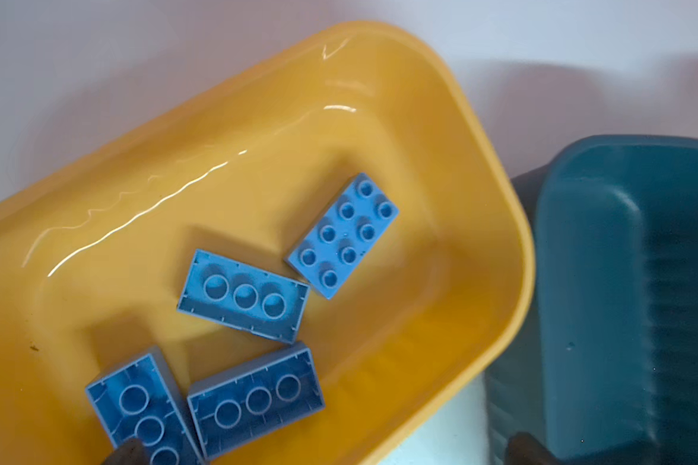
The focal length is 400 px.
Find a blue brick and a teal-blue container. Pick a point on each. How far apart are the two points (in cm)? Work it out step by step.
Blue brick: pixel (249, 400), depth ≈ 20.4 cm
Teal-blue container: pixel (641, 403), depth ≈ 29.3 cm
Gap across the image ≈ 27.5 cm
Depth gap = 29.3 - 20.4 = 8.9 cm
Total distance = sqrt(gap across the image^2 + depth gap^2) = sqrt(27.5^2 + 8.9^2) = 28.9 cm
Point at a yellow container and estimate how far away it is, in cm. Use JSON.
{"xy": [47, 292], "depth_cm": 19.6}
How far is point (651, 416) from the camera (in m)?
0.29
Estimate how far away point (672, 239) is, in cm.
28.1
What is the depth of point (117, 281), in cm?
20.7
